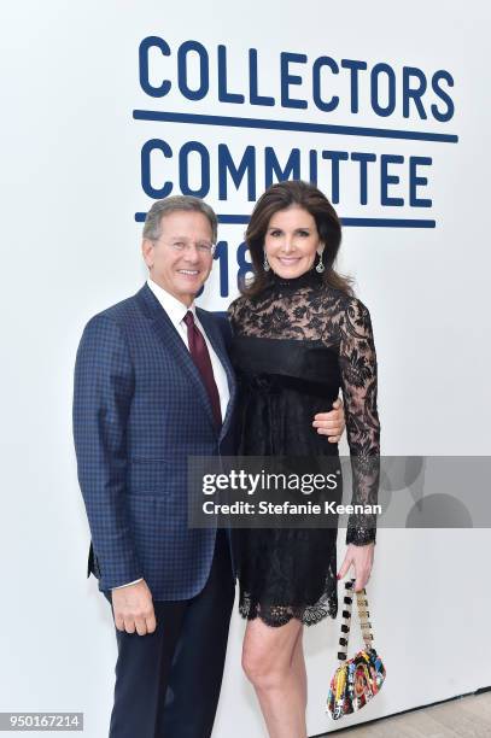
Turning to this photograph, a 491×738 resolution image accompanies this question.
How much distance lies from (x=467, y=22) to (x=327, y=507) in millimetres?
2198

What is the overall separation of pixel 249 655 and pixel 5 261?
142cm

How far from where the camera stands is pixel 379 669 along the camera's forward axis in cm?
273

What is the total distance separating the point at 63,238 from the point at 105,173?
0.85ft

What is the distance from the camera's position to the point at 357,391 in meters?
2.51

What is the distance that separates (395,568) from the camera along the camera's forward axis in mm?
3738

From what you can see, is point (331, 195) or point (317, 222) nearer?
point (317, 222)

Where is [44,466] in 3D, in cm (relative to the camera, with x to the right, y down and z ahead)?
(-67, 32, 304)

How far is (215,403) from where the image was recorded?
240 cm

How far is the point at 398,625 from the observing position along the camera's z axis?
3779mm

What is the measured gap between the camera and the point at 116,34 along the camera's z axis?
9.77ft

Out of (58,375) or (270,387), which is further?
(58,375)

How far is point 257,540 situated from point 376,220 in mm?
1530

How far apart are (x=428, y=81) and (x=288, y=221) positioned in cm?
143

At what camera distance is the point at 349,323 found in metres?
2.49

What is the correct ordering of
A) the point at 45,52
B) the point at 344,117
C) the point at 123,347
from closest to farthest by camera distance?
1. the point at 123,347
2. the point at 45,52
3. the point at 344,117

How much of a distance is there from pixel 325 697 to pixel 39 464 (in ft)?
4.98

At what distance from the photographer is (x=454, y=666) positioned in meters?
3.93

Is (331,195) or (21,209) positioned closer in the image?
(21,209)

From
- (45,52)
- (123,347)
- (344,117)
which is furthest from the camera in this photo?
(344,117)

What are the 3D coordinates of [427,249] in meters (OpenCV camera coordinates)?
(0.73, -0.48, 3.67)

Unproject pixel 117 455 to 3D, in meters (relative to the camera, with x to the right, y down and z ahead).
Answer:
(-0.31, 0.21, 2.25)

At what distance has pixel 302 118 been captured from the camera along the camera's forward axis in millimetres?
3354
